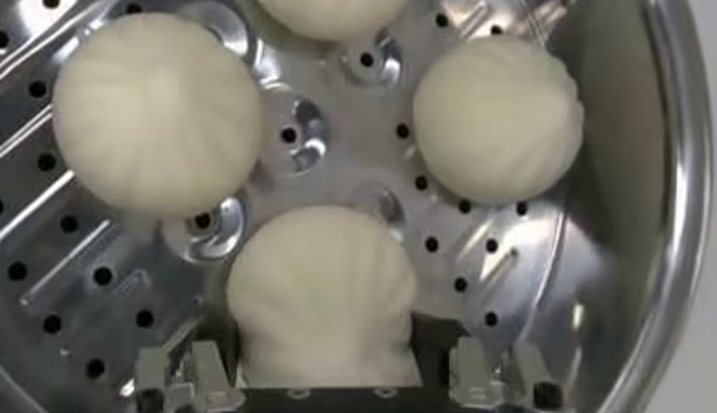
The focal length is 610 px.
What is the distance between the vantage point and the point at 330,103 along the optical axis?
26.2cm

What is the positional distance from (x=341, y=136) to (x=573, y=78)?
109 millimetres

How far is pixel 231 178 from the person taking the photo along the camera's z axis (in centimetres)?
22.7

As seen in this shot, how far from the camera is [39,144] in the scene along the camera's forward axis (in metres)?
0.219

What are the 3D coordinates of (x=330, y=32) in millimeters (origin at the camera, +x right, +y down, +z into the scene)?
(-11, -68, 236)

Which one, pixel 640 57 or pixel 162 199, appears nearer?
pixel 162 199

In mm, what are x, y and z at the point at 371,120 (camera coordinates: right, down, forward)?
(5, -38, 268)

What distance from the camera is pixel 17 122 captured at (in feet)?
0.712

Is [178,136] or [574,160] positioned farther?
[574,160]

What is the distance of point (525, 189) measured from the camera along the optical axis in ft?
0.860

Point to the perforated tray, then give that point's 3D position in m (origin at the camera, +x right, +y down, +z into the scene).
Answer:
(2,232), at (-0.131, 0.010, 0.211)

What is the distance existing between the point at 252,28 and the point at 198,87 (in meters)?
0.074

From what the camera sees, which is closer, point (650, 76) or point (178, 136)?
point (178, 136)

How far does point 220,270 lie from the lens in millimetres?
243

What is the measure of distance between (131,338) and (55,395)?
3.3 centimetres

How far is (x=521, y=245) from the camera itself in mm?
285

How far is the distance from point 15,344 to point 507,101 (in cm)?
21.1

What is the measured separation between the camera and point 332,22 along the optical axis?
0.760 ft
